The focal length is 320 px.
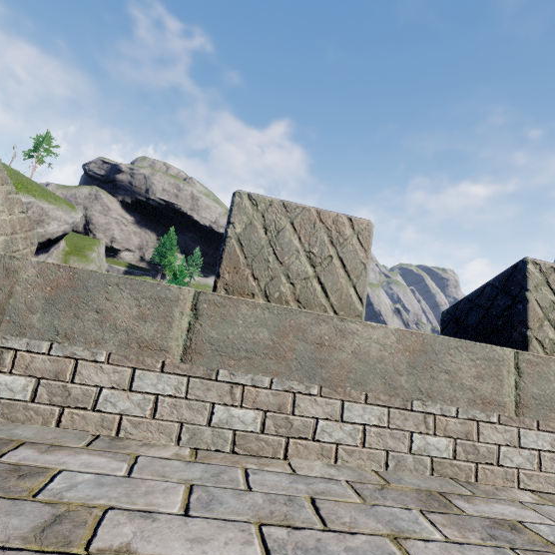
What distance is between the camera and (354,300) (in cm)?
287

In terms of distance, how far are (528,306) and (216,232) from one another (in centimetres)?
7833

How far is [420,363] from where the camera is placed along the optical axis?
2.61m

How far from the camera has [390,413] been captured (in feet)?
8.22

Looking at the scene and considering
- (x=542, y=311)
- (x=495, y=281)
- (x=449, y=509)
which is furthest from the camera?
(x=495, y=281)

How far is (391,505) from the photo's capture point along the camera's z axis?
188 cm

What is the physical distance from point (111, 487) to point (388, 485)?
1726 millimetres

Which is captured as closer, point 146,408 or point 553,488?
point 146,408

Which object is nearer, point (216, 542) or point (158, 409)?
point (216, 542)

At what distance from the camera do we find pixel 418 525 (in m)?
1.72

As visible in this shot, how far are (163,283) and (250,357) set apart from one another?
833mm

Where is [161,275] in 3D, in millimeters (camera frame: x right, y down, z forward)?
(-27445, -690, 74173)

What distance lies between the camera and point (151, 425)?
216 cm

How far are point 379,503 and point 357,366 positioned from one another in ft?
2.81

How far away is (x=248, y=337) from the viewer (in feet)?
7.77

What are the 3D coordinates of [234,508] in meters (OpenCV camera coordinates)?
(-0.21, 1.07, 1.53)

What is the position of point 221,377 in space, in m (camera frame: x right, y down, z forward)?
(-0.41, 0.71, 2.30)

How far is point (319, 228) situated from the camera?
291 cm

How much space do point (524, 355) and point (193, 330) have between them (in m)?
2.75

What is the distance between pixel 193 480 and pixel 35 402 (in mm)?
1176

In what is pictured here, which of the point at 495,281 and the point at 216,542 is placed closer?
the point at 216,542

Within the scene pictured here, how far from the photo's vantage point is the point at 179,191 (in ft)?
243

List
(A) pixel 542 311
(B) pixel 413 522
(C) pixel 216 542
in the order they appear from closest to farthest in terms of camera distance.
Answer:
(C) pixel 216 542
(B) pixel 413 522
(A) pixel 542 311
